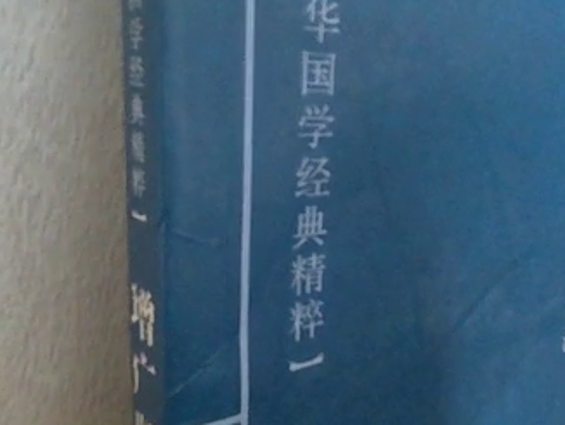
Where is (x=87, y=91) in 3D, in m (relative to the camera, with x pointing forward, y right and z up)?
(0.076, -0.021, 0.013)

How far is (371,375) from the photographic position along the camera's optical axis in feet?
0.293

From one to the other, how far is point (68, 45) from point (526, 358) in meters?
0.079

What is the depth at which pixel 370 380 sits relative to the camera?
0.089 metres

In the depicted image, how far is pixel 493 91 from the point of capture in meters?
0.085

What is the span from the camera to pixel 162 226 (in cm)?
6.4

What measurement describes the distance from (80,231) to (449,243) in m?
0.046

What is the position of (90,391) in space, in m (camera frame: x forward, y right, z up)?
(0.085, -0.023, -0.022)

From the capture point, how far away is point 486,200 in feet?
0.295

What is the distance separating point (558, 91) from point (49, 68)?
64 mm

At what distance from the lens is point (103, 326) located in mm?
83

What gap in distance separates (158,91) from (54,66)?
19 millimetres

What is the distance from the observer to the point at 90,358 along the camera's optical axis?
0.275ft

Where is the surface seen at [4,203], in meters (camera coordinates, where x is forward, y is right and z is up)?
(0.075, -0.029, 0.001)

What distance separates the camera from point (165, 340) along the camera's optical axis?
0.223 feet

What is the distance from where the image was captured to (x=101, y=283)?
82 mm
